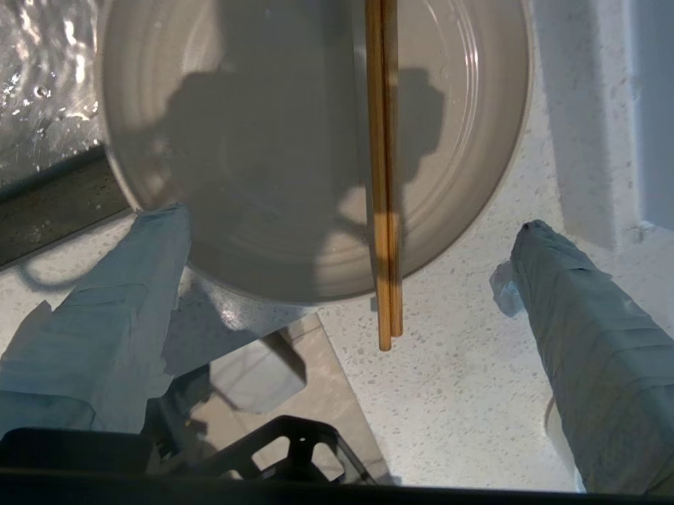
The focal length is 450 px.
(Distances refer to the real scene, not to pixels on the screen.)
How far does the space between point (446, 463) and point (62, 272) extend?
29.6 cm

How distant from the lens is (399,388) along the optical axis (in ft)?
1.02

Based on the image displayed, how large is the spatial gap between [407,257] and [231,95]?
125mm

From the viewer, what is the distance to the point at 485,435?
0.35 meters

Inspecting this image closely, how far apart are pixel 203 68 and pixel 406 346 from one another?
0.21 m

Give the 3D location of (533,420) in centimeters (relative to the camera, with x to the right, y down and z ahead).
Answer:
(15.1, 13.0, 35.6)

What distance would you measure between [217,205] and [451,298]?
162 mm

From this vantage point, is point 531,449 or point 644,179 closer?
point 644,179

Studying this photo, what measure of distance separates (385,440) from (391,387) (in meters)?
0.04

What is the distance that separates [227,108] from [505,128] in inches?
5.54

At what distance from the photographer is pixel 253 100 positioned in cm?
21.6

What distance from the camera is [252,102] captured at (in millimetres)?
216

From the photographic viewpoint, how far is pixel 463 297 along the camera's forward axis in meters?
0.30

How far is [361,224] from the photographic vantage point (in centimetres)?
24.8

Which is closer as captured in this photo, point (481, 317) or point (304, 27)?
point (304, 27)

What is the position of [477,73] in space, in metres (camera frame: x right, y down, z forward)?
(0.071, -0.091, 0.234)

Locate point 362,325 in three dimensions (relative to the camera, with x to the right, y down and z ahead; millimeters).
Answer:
(16, 46, 285)

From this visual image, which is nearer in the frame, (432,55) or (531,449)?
(432,55)

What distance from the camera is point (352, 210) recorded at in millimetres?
245

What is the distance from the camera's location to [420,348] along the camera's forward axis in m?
0.31

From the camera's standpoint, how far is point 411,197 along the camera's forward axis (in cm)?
25.4
